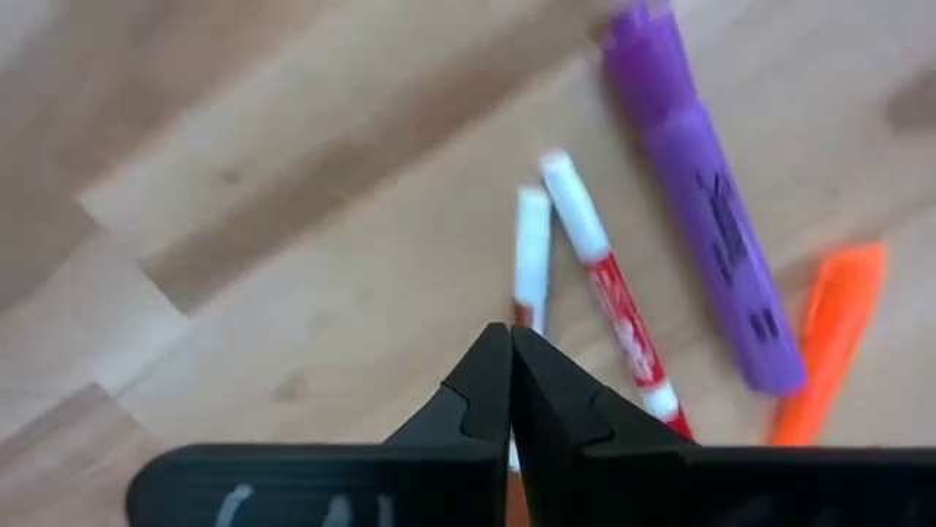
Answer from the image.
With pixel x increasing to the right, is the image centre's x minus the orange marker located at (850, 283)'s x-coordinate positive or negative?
negative
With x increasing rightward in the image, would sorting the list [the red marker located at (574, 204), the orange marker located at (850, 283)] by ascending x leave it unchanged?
yes
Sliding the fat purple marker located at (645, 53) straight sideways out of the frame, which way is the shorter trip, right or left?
right
